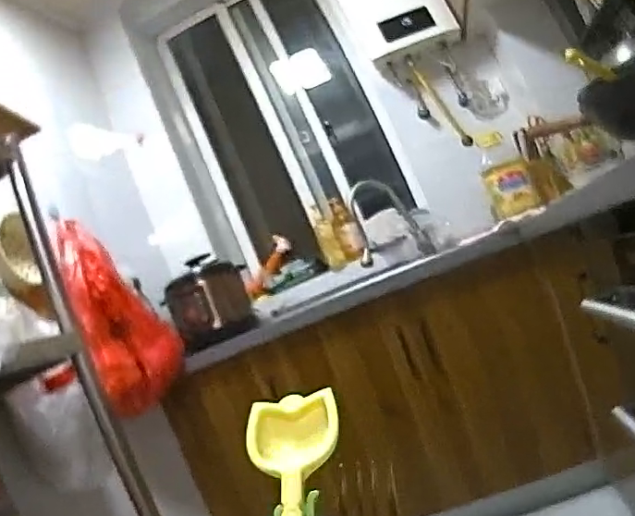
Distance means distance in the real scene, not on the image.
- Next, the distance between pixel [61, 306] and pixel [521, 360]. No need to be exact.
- around 1.2 meters
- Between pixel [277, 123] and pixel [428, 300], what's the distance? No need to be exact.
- around 1.2 meters
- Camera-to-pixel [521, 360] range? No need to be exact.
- around 1.5 meters
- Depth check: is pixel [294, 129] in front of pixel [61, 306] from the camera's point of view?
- no
